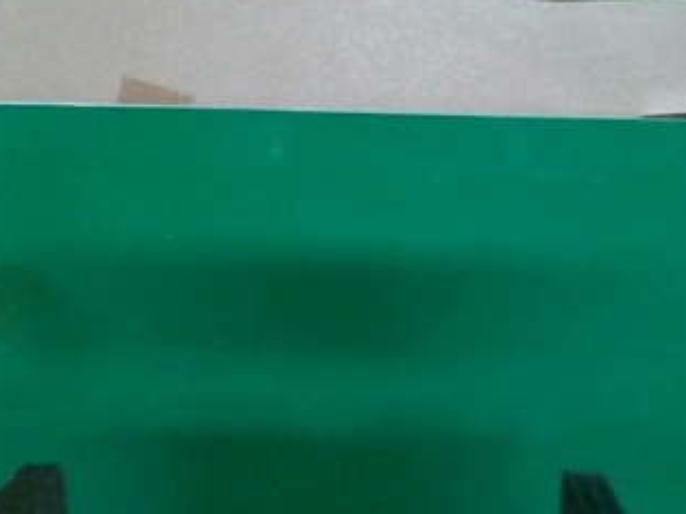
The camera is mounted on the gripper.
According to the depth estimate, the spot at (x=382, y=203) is 0.255 metres from the camera.
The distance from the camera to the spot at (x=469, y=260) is 0.256 metres.
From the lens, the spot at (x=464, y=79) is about 0.316 metres away.
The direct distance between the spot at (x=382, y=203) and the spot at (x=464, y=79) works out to 0.087 metres.
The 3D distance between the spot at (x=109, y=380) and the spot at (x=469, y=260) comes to 0.118 metres.
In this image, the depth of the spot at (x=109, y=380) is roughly 0.271 metres.
